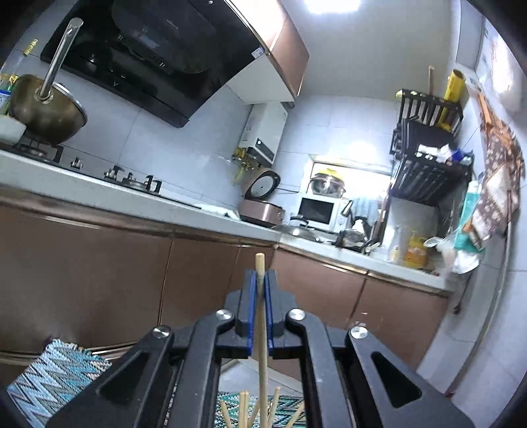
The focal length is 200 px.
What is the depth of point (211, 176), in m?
1.25
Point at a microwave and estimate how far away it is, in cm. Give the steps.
Position in the image: (322, 211)
Opposite edges: (320, 229), (324, 195)
Size in the image = √((324 − 320)² + (229 − 195)²) = 34 px
True size ≈ 25.0 cm
Distance from the camera = focal length × true size / size in the image = 200 × 25.0 / 34 = 147.1 cm
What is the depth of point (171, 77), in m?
0.65
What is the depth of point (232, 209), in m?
1.50
